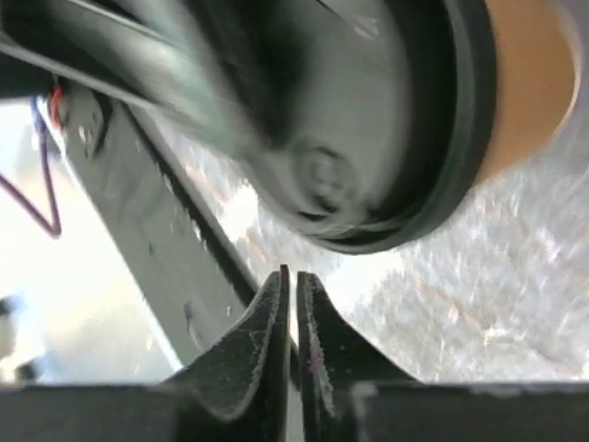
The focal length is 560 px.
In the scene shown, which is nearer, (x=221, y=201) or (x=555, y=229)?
(x=555, y=229)

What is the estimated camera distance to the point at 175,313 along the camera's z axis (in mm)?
435

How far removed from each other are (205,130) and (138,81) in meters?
0.022

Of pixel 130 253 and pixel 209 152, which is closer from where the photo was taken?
pixel 209 152

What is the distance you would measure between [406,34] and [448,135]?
0.97 inches

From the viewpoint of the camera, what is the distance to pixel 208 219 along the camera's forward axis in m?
0.384

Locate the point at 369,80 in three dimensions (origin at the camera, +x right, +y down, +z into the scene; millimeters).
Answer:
(16, -30, 117)

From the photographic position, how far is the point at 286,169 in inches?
5.71

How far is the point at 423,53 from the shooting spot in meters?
0.114

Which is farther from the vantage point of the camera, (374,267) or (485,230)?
(374,267)

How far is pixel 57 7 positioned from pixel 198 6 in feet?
0.143

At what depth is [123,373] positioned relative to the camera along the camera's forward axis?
21.58 inches

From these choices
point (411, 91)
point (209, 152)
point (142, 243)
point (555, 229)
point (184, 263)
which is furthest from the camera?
point (142, 243)

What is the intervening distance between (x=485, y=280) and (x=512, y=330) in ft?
0.074

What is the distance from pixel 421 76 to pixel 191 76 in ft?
0.179

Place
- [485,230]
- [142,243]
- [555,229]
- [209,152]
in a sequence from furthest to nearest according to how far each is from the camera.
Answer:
[142,243] → [209,152] → [485,230] → [555,229]

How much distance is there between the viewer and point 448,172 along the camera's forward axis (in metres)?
0.124

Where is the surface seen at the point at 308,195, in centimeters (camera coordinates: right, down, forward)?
(0.3, -0.6, 14.0)

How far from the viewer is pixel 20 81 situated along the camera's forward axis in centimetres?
45.8

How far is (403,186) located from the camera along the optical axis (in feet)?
0.410

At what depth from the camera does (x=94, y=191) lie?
49.5cm

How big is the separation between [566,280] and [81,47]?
0.181 metres

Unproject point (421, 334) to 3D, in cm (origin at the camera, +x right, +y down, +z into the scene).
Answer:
(6.0, 5.3, 26.2)
